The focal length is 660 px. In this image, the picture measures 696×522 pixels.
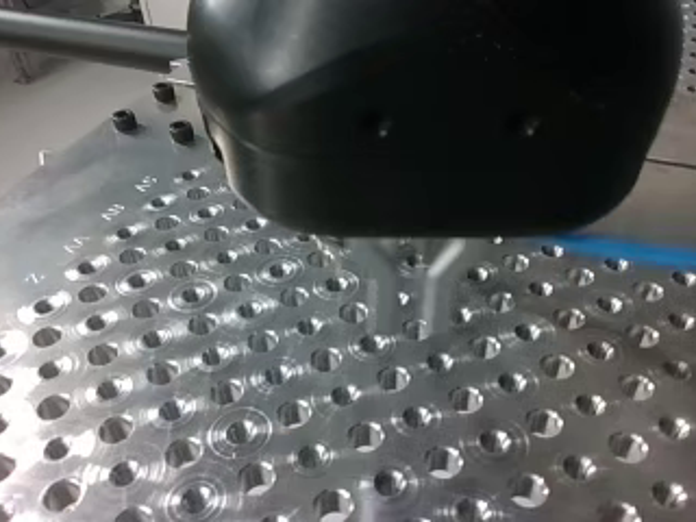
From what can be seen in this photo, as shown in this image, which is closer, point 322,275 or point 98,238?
point 322,275

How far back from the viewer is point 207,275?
0.215m

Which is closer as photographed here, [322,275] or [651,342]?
[651,342]

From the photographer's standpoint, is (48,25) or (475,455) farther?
(48,25)

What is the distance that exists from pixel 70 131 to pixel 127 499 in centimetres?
178.5

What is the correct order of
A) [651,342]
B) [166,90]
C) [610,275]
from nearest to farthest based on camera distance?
[651,342]
[610,275]
[166,90]

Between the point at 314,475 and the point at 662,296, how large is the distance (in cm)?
11.8

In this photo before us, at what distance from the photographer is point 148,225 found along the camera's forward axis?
23.8cm

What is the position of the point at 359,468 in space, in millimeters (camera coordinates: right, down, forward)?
(3, 49, 156)

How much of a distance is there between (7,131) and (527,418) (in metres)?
1.900

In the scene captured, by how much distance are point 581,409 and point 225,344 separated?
9.9cm

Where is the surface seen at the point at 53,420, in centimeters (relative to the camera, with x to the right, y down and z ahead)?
(-7.6, 4.1, 17.2)

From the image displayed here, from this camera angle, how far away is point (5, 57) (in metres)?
2.143

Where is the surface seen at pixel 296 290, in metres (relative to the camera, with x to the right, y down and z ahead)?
(-0.016, 0.009, 0.208)

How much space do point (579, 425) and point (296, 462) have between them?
71 millimetres

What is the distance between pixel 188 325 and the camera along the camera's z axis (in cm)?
19.7

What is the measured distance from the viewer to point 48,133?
1.756 meters

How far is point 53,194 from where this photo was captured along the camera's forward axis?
0.256 m

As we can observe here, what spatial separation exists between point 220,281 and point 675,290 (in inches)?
5.54

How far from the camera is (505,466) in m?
0.155

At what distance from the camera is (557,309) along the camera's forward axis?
19.6 cm

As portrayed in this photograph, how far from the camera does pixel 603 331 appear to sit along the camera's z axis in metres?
0.188

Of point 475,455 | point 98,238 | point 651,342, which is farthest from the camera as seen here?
point 98,238
